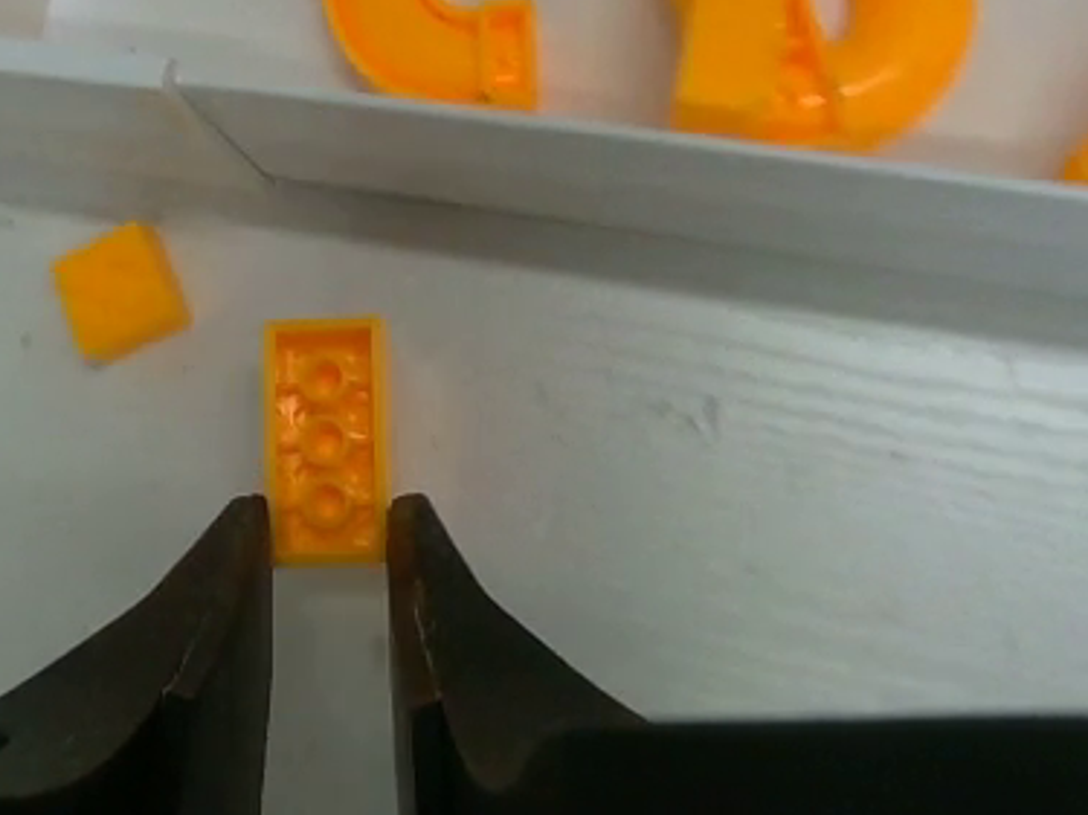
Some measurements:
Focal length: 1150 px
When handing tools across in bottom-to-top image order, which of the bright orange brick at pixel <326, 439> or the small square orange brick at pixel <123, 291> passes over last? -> The small square orange brick
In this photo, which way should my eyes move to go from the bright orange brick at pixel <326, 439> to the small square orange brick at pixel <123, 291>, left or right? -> Left
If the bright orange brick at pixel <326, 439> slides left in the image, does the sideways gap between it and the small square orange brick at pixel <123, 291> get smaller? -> Yes
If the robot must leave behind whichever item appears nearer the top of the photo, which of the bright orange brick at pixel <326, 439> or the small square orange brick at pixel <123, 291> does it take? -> The bright orange brick
